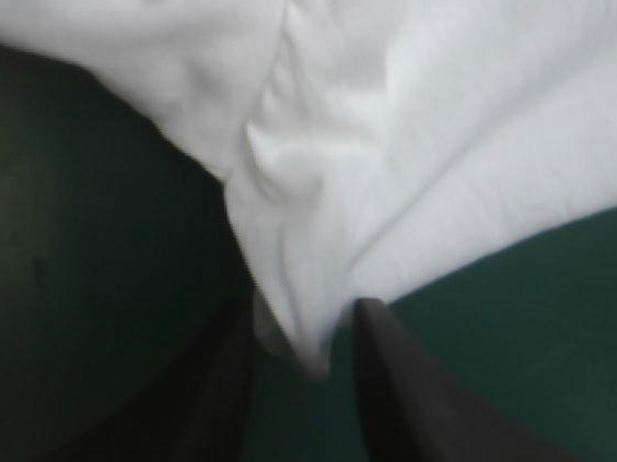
<question>Roughly how far is the spot at 456,103 from the spot at 91,439 in the actual scene?</question>
<answer>The distance separating the spot at 456,103 and the spot at 91,439 is roughly 11.1 centimeters.</answer>
<question>Along the viewing direction, how far away is the spot at 76,213?</question>
<answer>The distance between the lens and the spot at 76,213 is 13.0 centimeters.</answer>
<question>What distance separates the spot at 456,103 from the camera?</question>
<answer>The spot at 456,103 sits 13.8 centimeters from the camera.</answer>
<question>Where along the depth axis is the spot at 91,439, counting from the camera?</question>
<answer>The range from the camera to the spot at 91,439 is 6.9 centimeters.</answer>
<question>Camera distance of the spot at 94,268?</question>
<answer>The spot at 94,268 appears at a camera distance of 13.5 centimeters.</answer>
<question>What's the depth of the spot at 421,241 in this frame?</question>
<answer>From the viewpoint of this photo, the spot at 421,241 is 14.5 centimeters away.</answer>
